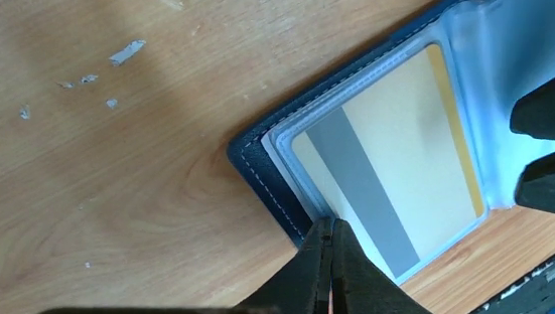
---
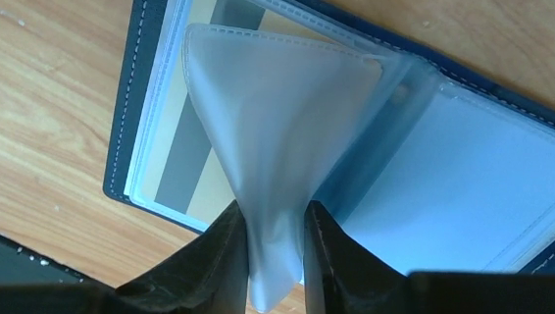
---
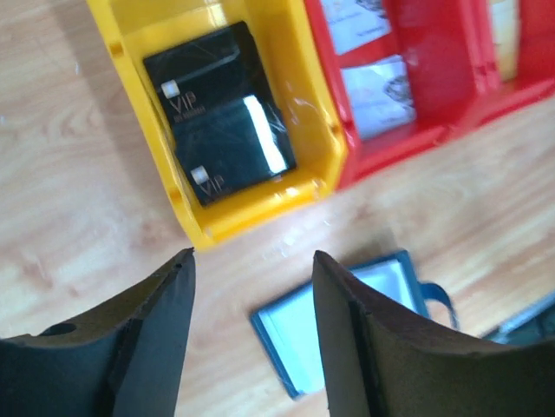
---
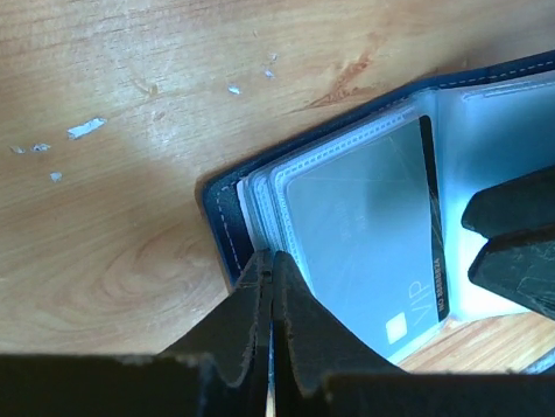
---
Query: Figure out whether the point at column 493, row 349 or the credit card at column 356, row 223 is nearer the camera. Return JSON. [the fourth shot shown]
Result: {"answer": "credit card at column 356, row 223"}
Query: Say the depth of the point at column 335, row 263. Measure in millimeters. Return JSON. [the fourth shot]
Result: {"answer_mm": 157}
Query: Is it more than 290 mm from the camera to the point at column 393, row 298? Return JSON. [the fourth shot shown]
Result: {"answer": false}
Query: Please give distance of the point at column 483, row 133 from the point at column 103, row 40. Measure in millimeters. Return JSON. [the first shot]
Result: {"answer_mm": 123}
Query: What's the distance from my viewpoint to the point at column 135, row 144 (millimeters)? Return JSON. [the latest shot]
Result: {"answer_mm": 123}
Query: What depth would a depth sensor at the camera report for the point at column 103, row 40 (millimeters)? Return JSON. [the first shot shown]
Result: {"answer_mm": 105}
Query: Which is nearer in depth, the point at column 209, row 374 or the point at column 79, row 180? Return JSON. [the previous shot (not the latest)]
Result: {"answer": "point at column 79, row 180"}
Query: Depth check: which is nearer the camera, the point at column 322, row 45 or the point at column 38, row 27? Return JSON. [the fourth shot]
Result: {"answer": "point at column 38, row 27"}
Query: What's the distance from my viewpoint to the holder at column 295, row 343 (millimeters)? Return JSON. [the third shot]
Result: {"answer_mm": 353}
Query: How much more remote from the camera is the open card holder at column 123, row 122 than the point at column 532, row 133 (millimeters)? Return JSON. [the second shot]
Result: {"answer_mm": 30}
